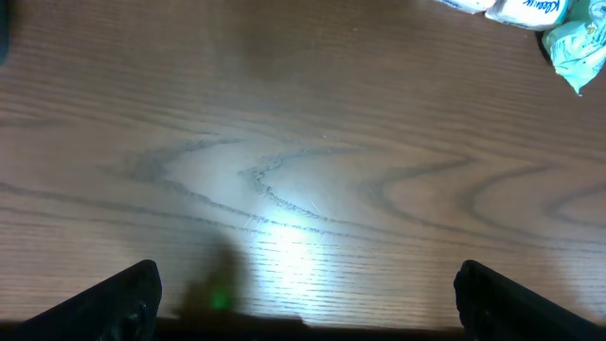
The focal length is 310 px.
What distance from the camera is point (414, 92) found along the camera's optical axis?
26.5 cm

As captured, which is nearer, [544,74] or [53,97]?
[53,97]

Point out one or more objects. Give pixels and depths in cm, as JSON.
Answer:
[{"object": "teal packet", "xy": [573, 43], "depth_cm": 24.6}]

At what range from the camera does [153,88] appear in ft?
0.791

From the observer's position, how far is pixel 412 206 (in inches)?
11.66

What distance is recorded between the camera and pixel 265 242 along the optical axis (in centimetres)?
28.9

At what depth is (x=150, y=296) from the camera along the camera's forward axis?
9.3 centimetres

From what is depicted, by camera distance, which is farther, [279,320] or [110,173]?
[279,320]

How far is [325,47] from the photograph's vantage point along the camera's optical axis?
247 millimetres

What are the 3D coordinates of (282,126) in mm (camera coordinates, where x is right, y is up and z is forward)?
(-19, 38, 261)

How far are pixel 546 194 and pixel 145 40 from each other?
0.396 meters

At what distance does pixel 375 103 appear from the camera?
26.4cm

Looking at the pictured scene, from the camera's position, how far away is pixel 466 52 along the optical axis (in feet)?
0.855

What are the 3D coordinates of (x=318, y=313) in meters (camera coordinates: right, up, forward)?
(0.015, -0.147, 0.317)

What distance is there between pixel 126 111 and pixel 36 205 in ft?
0.375

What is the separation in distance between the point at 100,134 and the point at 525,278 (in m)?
0.445

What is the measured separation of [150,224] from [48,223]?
8.4 centimetres
